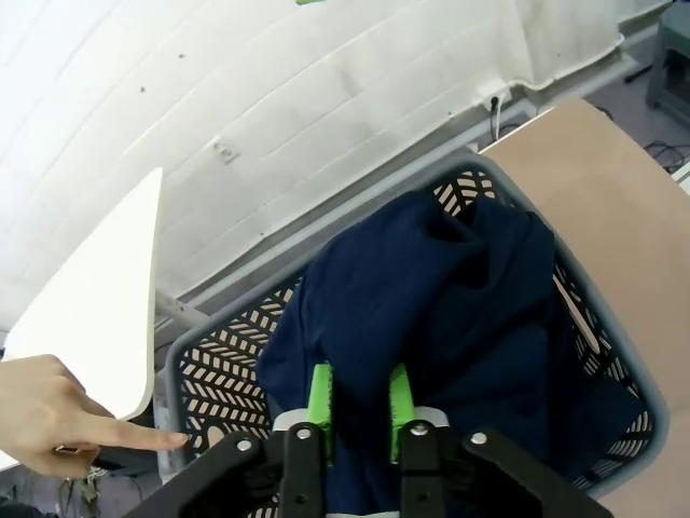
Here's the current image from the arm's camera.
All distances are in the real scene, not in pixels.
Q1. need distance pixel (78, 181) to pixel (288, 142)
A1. Approximately 0.86 metres

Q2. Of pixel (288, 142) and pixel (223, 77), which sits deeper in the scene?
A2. Pixel (288, 142)

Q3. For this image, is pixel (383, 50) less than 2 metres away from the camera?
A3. Yes

